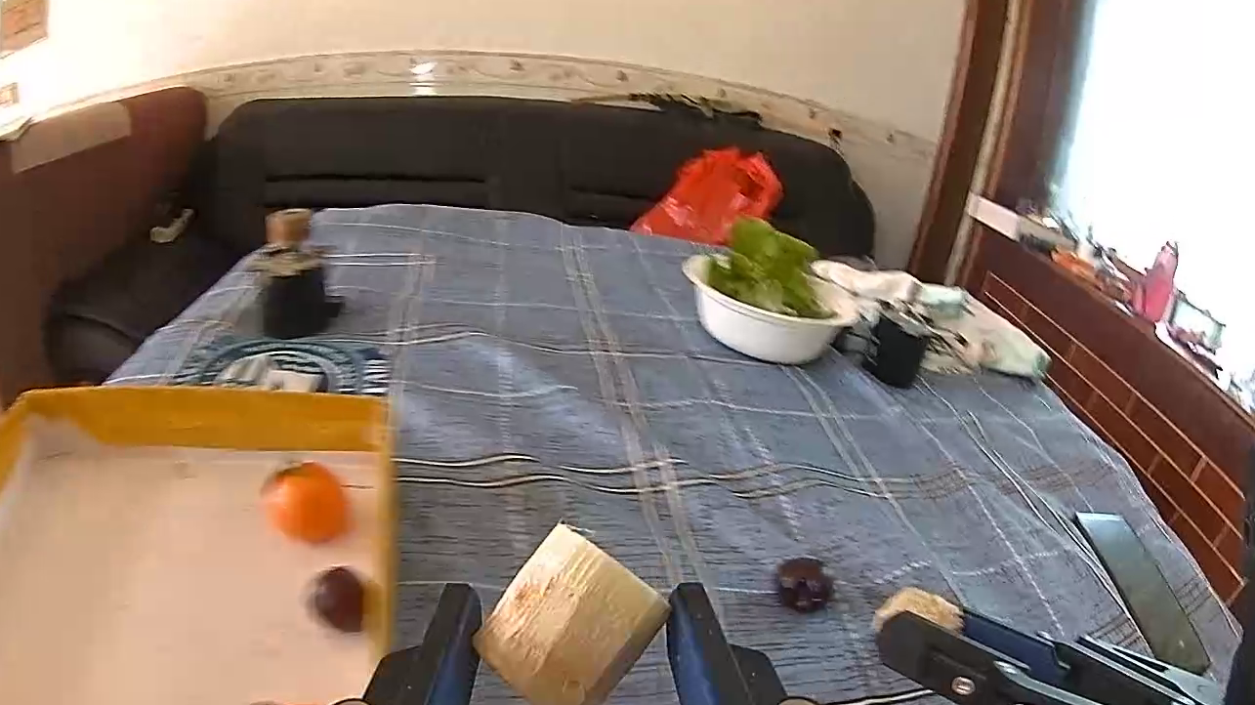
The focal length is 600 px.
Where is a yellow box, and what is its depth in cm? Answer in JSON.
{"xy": [188, 411], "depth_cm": 27.0}
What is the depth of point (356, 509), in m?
0.278
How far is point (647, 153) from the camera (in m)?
1.416
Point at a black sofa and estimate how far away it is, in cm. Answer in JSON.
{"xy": [528, 156], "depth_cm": 139.4}
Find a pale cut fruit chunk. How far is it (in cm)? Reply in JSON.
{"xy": [568, 637], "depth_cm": 10.4}
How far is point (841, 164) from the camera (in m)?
1.439
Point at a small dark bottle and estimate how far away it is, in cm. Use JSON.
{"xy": [293, 285], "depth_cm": 40.1}
